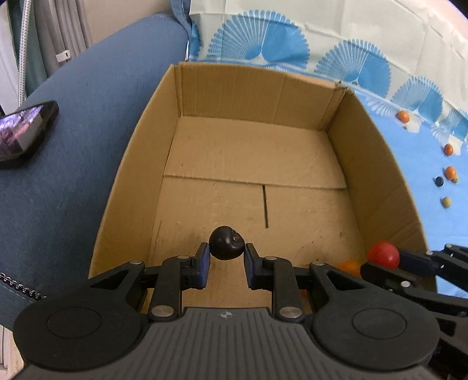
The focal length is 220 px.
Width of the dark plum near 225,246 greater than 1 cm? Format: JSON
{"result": true}
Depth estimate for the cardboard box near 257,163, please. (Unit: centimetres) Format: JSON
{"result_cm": 31.0}
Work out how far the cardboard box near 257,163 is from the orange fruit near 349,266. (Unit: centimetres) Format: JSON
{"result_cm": 18.7}
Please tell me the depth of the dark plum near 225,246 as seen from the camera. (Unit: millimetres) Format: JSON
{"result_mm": 149}
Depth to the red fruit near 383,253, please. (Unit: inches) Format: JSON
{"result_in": 5.6}
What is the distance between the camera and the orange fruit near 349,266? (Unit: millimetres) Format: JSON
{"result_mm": 202}
